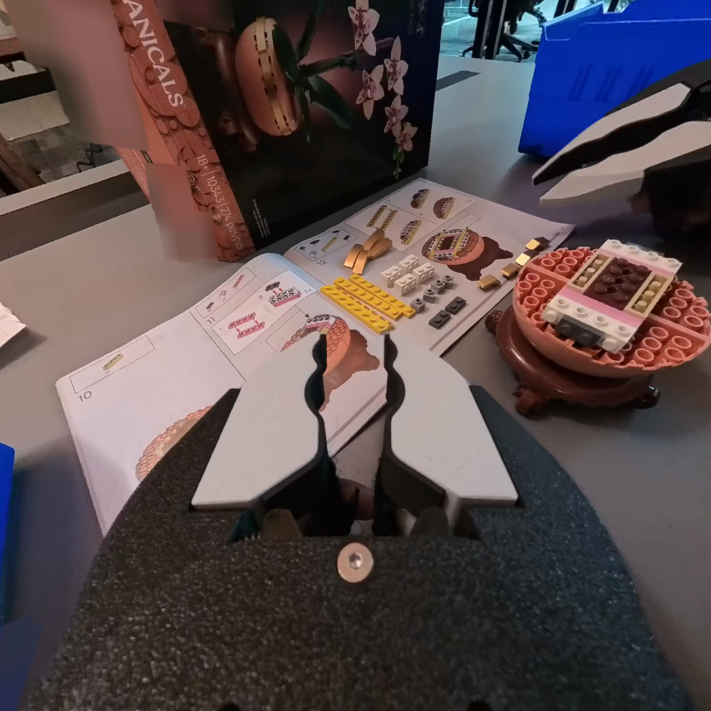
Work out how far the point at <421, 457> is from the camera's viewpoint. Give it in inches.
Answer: About 2.8 inches
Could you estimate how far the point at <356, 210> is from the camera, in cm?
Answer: About 31.8 centimeters
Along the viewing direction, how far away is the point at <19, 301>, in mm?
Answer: About 271 millimeters
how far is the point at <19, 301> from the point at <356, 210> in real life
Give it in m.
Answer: About 0.327 meters
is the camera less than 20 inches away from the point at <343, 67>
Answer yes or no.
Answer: Yes
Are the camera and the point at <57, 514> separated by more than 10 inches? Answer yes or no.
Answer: No
